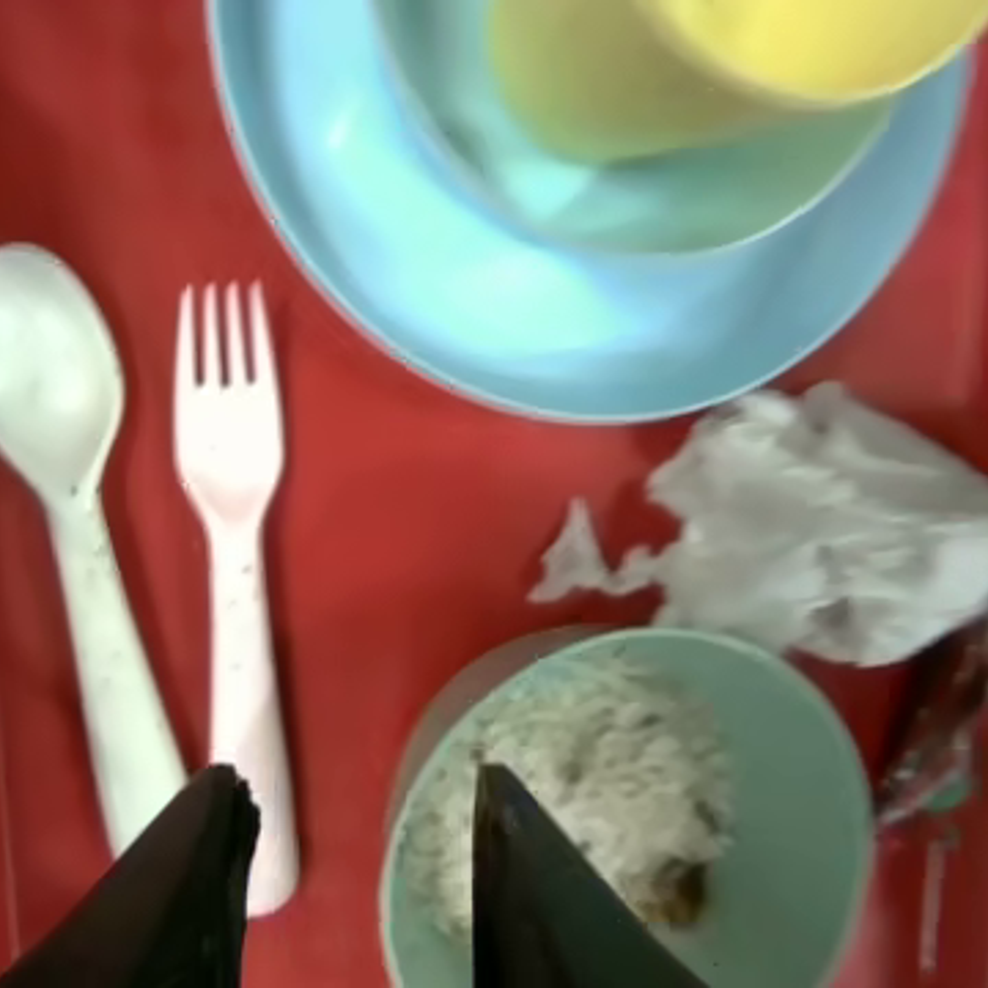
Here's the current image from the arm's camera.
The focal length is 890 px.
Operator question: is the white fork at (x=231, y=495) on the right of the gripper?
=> no
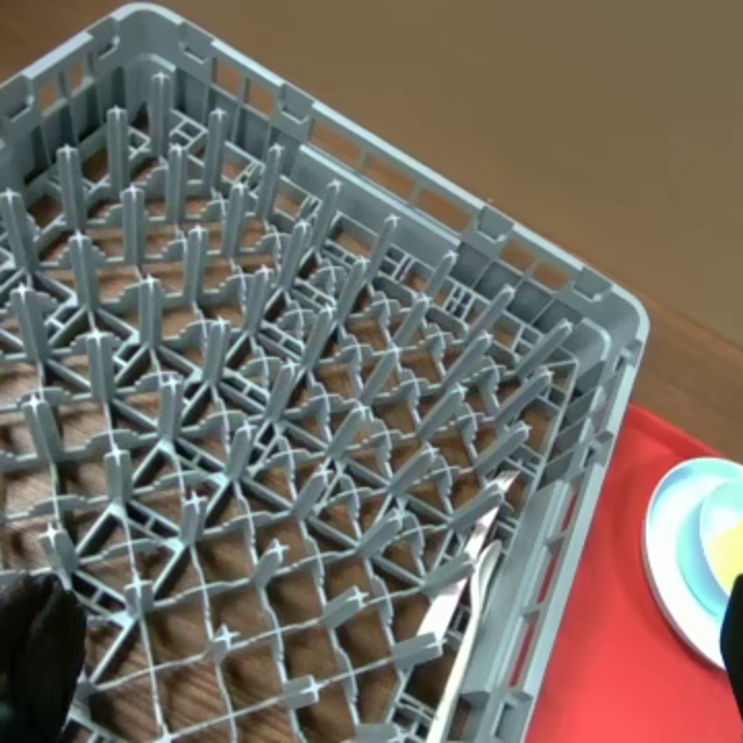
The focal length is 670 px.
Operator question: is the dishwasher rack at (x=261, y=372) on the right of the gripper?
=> no
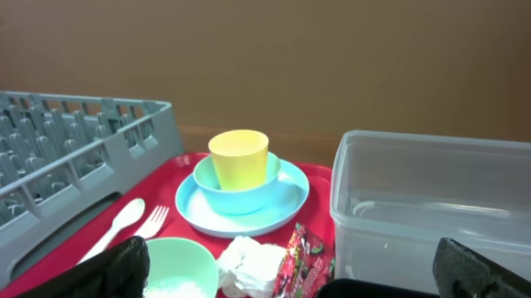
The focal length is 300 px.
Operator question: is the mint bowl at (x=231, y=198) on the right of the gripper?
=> no
